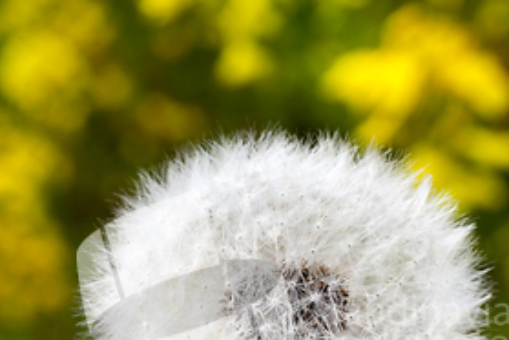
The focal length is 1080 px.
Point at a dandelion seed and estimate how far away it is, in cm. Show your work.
Location: (283, 313)
Endpoints: (90, 320), (484, 302)
Apparent size = sqrt((484 - 90)^2 + (320 - 302)^2) = 394 px
Real size: about 4.4 cm
Distance = focal length * real size / apparent size = 1080 * 4.4 / 394 = 12.1 cm
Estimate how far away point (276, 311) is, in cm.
11.8
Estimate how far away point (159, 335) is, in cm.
12.2
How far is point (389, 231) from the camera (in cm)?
12.3
